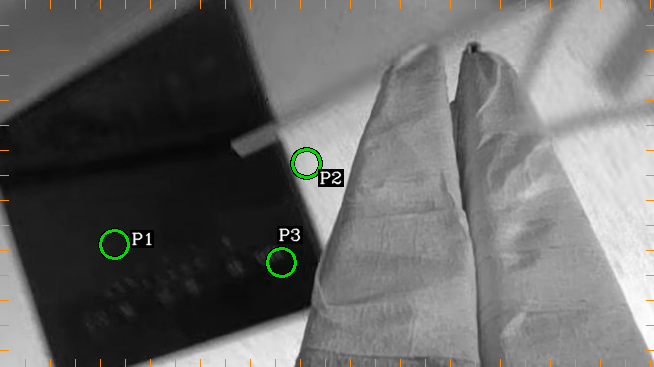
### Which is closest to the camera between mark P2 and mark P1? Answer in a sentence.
The nearer one is mark P2.

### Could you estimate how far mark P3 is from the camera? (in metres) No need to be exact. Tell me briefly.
Somewhere near 0.47 m.

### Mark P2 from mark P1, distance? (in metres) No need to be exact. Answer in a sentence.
It comes to 0.19 m.

